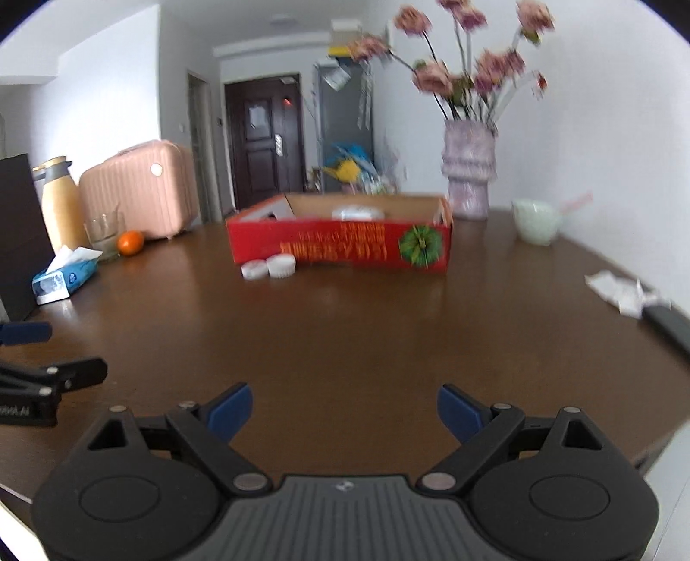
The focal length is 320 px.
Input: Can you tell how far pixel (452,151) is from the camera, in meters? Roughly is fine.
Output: 0.65
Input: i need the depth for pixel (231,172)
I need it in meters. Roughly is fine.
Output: 4.43
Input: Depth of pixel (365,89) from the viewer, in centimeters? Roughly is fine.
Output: 263
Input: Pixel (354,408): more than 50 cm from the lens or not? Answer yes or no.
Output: no
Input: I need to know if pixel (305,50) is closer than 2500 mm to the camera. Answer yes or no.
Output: no
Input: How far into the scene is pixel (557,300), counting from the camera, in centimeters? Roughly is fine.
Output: 34
